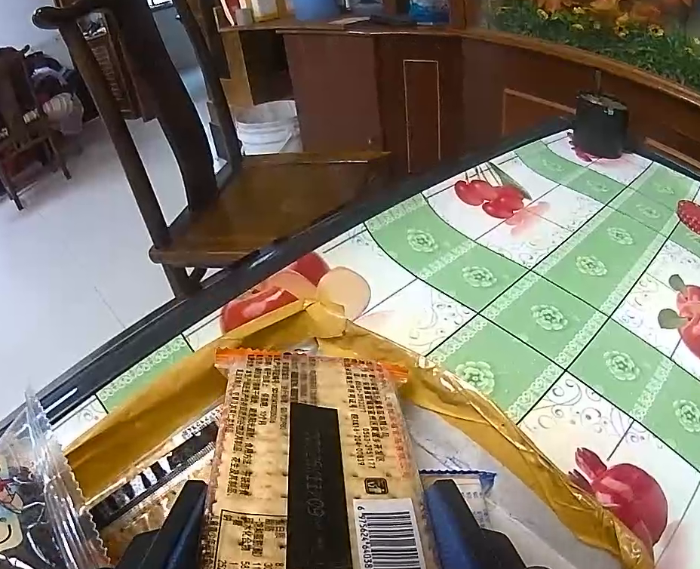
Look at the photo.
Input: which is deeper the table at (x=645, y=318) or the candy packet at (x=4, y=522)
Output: table
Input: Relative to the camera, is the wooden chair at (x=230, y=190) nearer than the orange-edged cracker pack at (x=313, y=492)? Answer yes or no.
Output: no
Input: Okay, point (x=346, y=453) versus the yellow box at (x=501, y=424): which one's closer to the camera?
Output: point (x=346, y=453)
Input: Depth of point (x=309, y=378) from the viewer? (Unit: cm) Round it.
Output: 15
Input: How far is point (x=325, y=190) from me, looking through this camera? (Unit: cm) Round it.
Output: 95
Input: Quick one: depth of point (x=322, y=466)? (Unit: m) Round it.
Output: 0.11
